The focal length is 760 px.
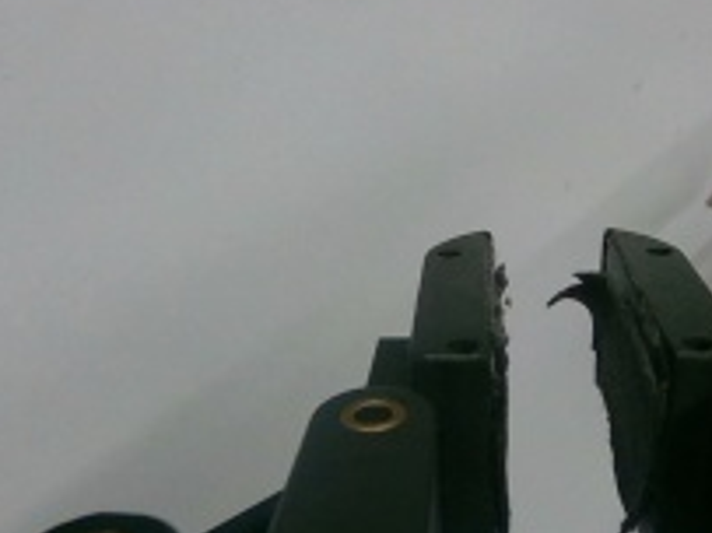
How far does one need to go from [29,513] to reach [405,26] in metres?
0.185

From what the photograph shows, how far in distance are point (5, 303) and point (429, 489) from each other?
175 millimetres

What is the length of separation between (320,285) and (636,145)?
0.121m

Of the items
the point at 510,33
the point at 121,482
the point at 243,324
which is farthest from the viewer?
the point at 510,33

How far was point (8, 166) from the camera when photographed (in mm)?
230

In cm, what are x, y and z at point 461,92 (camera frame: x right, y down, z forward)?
(3.6, -5.8, 25.7)

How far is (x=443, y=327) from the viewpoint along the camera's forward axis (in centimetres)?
8.9

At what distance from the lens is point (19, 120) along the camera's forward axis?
9.35 inches

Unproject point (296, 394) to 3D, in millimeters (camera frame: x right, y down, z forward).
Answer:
(-15, 34, 205)

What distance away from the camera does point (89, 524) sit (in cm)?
6.6

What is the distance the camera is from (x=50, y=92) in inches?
9.55

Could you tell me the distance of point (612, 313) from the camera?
0.328ft

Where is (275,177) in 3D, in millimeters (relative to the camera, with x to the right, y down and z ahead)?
(-23, -26, 236)

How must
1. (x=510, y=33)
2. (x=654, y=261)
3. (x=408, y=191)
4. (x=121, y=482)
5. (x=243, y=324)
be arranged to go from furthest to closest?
1. (x=510, y=33)
2. (x=408, y=191)
3. (x=243, y=324)
4. (x=121, y=482)
5. (x=654, y=261)

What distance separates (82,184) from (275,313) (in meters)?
0.065

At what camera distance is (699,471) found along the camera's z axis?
0.076 m

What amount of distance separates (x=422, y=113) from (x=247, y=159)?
0.058 m

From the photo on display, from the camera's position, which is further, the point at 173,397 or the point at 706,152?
the point at 706,152

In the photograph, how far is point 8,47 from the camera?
9.79 inches

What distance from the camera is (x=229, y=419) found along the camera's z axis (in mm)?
201

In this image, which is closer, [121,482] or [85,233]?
[121,482]

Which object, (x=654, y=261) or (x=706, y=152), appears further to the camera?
(x=706, y=152)

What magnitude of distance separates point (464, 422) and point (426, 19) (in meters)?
0.215
